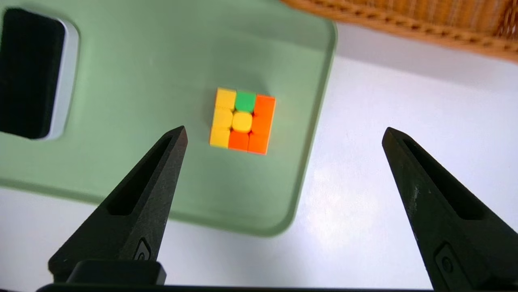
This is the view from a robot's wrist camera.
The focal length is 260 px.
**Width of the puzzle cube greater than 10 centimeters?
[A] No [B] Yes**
[A]

